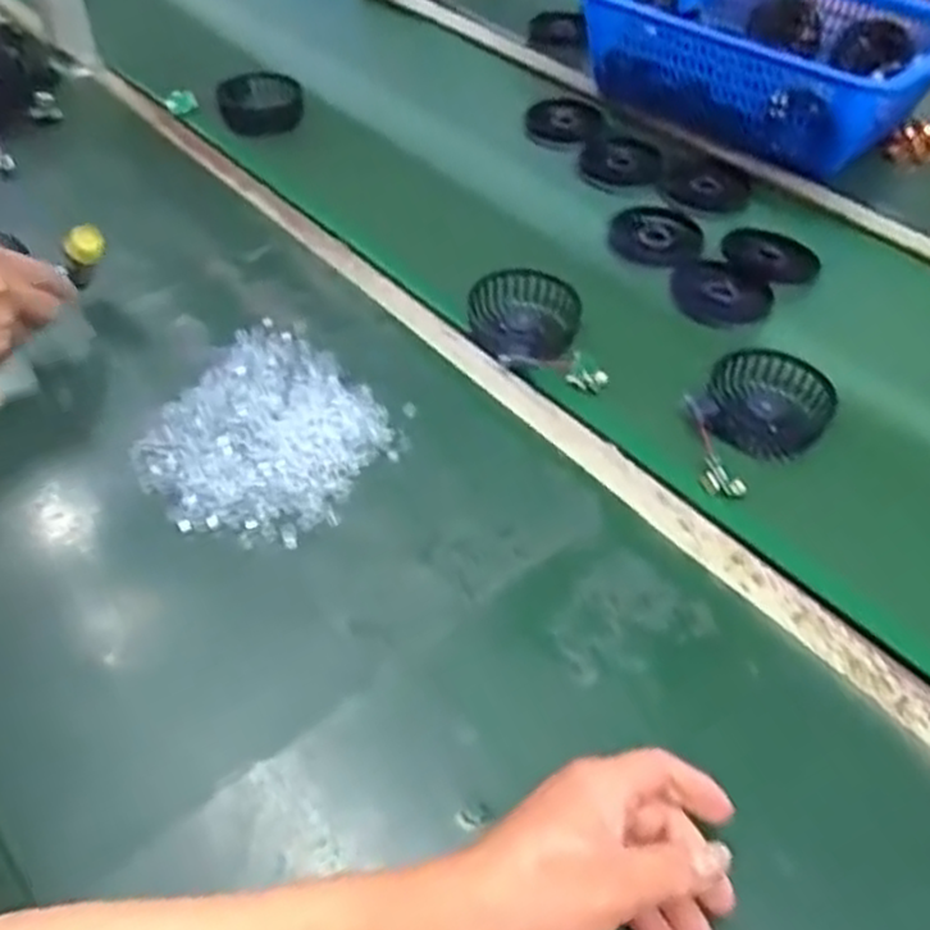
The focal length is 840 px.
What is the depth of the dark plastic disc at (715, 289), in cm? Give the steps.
Opposite edges: (670, 277), (770, 310)
Physical size ~ 9.2 cm
Apparent size = sqrt((770 - 670)**2 + (310 - 277)**2) = 105 px
Depth = focal length * physical size / apparent size = 840 * 9.2 / 105 = 73.6 cm
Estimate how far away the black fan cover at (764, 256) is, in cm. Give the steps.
Opposite edges: (722, 239), (818, 274)
Physical size ~ 9.2 cm
Apparent size = sqrt((818 - 722)**2 + (274 - 239)**2) = 102 px
Depth = focal length * physical size / apparent size = 840 * 9.2 / 102 = 75.8 cm
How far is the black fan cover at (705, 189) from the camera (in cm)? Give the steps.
Opposite edges: (664, 177), (750, 194)
Physical size ~ 8.8 cm
Apparent size = sqrt((750 - 664)**2 + (194 - 177)**2) = 88 px
Depth = focal length * physical size / apparent size = 840 * 8.8 / 88 = 84.0 cm
